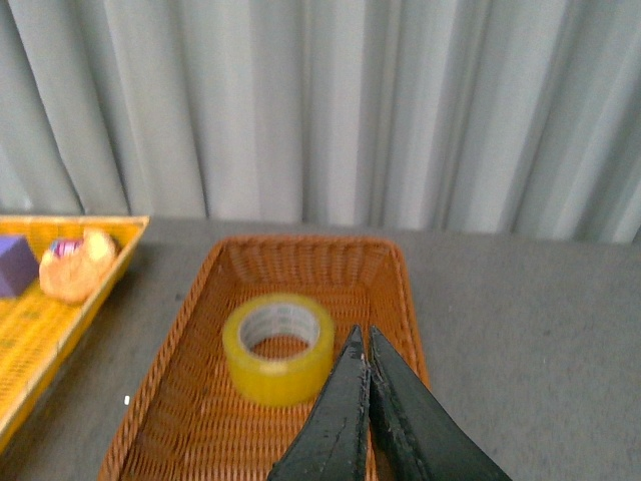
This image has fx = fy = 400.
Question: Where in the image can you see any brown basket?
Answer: (x=181, y=400)

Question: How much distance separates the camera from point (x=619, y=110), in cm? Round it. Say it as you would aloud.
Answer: Fifty-six centimetres.

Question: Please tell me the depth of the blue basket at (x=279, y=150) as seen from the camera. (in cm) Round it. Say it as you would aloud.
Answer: Not in this picture.

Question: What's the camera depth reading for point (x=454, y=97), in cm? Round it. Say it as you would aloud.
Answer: Sixty centimetres.

